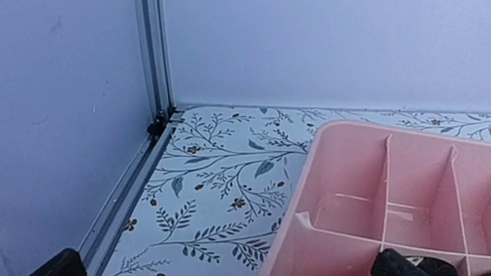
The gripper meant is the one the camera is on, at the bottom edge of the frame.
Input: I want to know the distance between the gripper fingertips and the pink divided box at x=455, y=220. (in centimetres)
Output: I'd put it at 20.0 cm.
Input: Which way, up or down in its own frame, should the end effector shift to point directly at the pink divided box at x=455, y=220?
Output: It's down in the gripper's frame.
